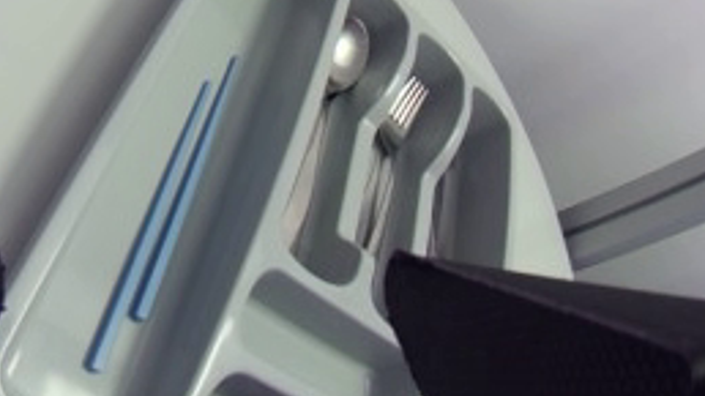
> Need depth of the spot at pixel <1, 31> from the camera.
~0.256 metres
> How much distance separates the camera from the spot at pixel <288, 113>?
~0.327 metres
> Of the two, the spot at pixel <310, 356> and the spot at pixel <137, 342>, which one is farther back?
The spot at pixel <310, 356>
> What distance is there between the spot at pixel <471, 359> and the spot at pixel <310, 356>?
~0.253 metres
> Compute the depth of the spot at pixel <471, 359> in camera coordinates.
~0.084 metres
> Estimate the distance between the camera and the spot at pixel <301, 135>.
~0.314 metres
